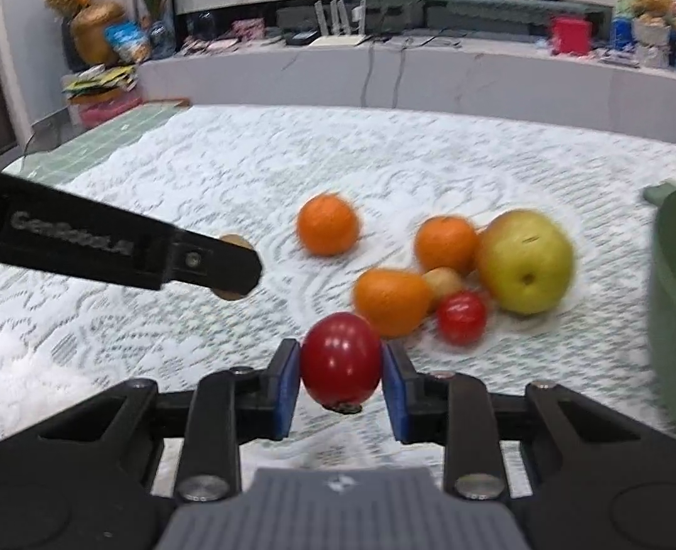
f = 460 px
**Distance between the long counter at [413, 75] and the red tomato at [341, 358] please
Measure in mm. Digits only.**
1605

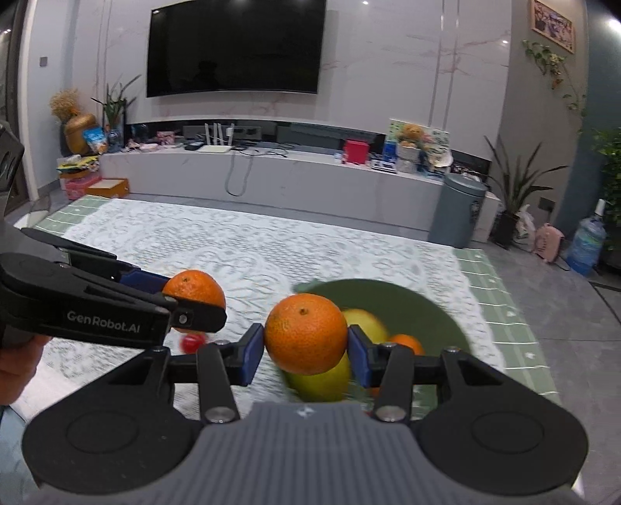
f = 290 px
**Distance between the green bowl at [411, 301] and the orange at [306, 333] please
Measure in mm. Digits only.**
228

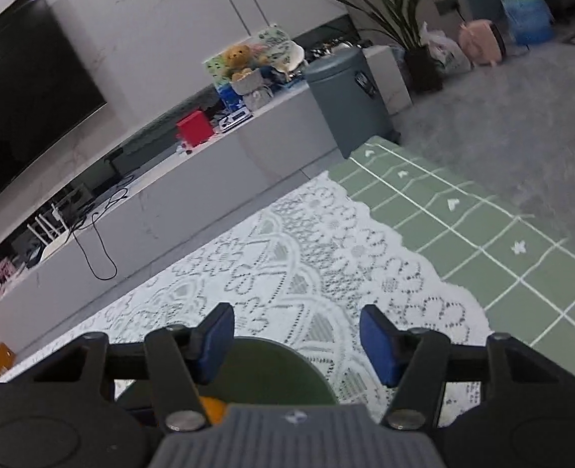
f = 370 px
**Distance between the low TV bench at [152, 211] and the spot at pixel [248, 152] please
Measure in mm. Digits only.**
483

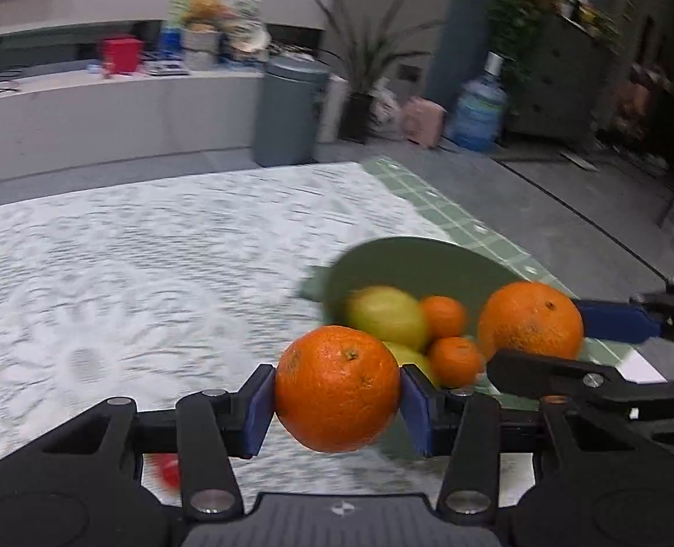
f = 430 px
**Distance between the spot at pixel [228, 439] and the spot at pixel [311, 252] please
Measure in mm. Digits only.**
371

